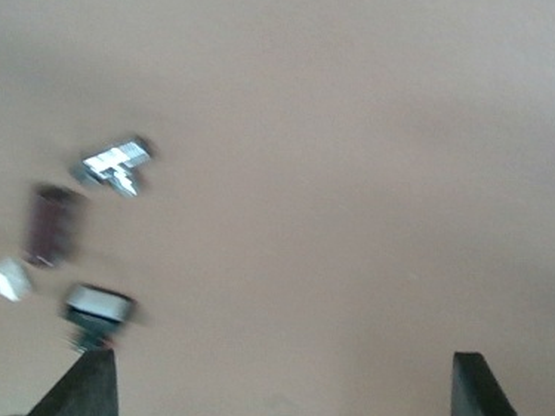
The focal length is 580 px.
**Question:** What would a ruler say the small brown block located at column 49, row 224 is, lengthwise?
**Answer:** It's about 0.07 meters long.

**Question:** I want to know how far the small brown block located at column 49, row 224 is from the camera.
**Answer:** Estimated at 0.45 meters.

